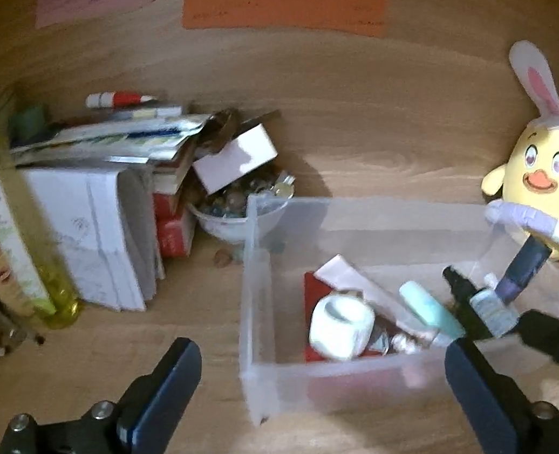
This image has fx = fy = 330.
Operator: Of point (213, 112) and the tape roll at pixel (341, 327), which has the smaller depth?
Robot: tape roll at pixel (341, 327)
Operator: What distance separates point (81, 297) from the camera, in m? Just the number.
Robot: 0.274
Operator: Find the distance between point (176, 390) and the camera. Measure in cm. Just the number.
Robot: 8.8
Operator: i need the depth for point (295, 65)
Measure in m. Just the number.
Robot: 0.320
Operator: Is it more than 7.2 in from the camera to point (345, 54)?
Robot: yep
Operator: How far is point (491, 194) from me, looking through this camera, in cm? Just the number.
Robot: 39.4
